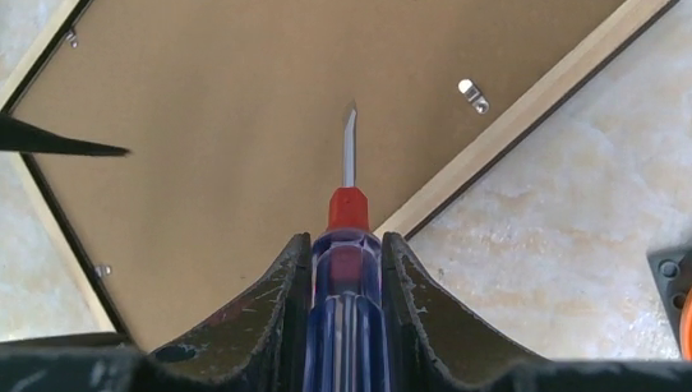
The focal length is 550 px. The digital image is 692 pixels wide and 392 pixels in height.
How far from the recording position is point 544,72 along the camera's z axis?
30.1 centimetres

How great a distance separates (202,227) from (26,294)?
0.216 m

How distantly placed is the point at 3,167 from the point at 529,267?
1.557 ft

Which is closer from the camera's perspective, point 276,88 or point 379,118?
point 379,118

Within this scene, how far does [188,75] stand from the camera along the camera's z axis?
0.417 meters

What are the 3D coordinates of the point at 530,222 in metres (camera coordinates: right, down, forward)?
(0.105, 0.015, 0.312)

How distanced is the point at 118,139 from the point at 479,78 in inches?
11.63

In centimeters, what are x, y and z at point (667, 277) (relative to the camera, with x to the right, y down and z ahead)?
(16.1, 4.1, 27.1)

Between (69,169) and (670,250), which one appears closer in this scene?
(670,250)

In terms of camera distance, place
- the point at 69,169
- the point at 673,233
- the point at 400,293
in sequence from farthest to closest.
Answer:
the point at 69,169 → the point at 673,233 → the point at 400,293

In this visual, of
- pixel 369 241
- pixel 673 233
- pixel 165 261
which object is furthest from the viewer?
pixel 165 261

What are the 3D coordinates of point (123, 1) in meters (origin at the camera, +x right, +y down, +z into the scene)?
(-0.183, -0.159, 0.451)

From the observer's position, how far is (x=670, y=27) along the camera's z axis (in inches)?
11.02

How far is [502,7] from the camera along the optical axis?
1.025ft

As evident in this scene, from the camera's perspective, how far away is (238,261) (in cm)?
39.0

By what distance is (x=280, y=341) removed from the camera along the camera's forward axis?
0.265ft

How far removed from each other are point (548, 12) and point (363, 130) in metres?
0.129

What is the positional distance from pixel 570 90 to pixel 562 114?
16mm

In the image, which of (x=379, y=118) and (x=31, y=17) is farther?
(x=31, y=17)

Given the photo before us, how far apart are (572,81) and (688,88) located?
58mm

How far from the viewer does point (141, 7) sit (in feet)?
1.450

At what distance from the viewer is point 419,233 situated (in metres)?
0.341

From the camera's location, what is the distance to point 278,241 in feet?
1.229
